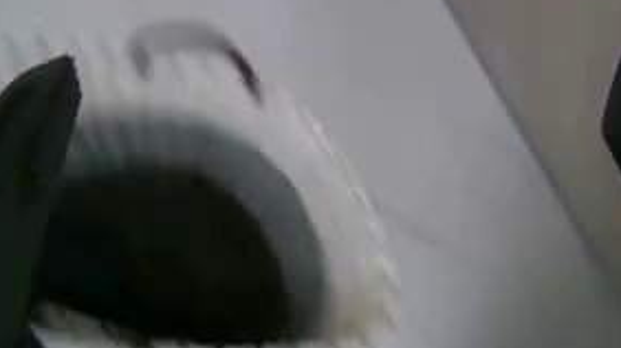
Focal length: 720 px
depth check: the spot at <234, 16> vs the spot at <133, 58>, which is farther
Answer:
Looks like the spot at <234, 16>.
Can you tell how far the spot at <327, 16> is from the camera? I need it in m. Roughly is fine.
Answer:
Close to 1.5m.
Tell me the distance from the camera to the spot at <602, 210>. I need it in m. Roughly is fine.
Answer:
The camera is 1.4m from the spot at <602, 210>.
Tell me the distance from the viewpoint to the spot at <586, 298>. I need it in m. Roughly is fine.
Answer:
I'd estimate 1.4m.
Estimate depth: the spot at <503, 305>. I need it in m. Roughly is fine.
Answer:
1.3m or so.
i need the depth for the spot at <551, 170>
I need it in m. Roughly is fine.
Answer:
It's roughly 1.5m from the lens.
The spot at <133, 58> to the spot at <327, 16>, how far? I need it in m. Roughly is fine.
Answer:
Approximately 0.8m.
